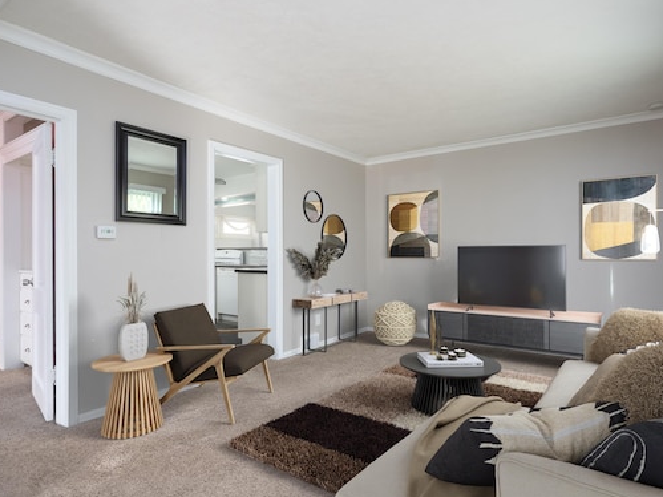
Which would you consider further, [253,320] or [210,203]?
[253,320]

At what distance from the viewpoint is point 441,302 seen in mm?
5352

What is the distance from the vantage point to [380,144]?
17.4 feet

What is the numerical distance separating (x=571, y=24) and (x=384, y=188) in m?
3.61

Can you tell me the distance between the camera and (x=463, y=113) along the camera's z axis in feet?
13.6

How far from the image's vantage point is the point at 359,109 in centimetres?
403

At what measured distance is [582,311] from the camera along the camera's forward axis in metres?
4.41

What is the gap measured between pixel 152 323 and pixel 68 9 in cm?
220

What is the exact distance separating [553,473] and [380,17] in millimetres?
2477

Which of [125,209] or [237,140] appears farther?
[237,140]

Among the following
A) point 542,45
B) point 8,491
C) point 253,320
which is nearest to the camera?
point 8,491

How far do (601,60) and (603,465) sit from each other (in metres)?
3.15

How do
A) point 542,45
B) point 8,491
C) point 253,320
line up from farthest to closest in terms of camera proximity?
point 253,320 > point 542,45 > point 8,491

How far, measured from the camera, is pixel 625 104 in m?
3.84

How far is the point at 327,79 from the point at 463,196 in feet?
8.93

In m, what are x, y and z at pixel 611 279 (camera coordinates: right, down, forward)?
(3.06, 0.34, 4.26)

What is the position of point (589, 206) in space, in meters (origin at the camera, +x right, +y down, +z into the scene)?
(2.89, -0.47, 4.40)

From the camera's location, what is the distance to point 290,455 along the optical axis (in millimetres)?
2282

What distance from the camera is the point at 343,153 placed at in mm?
5645

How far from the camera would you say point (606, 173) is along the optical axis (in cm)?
432

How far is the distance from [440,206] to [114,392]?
4319mm

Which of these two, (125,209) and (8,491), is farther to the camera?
(125,209)

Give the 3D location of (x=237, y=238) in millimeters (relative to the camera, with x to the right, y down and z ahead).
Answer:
(-1759, -180, 7536)
